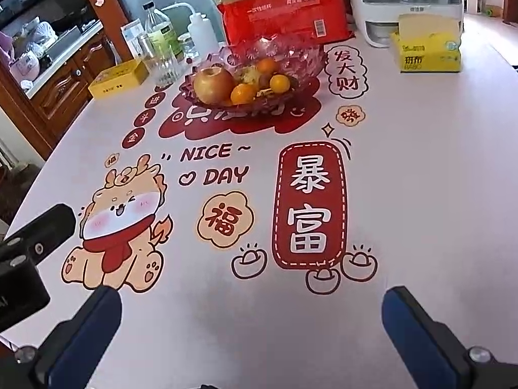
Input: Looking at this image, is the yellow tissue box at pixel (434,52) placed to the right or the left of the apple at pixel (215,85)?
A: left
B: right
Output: B
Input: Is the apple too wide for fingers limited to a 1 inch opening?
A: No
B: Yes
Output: B
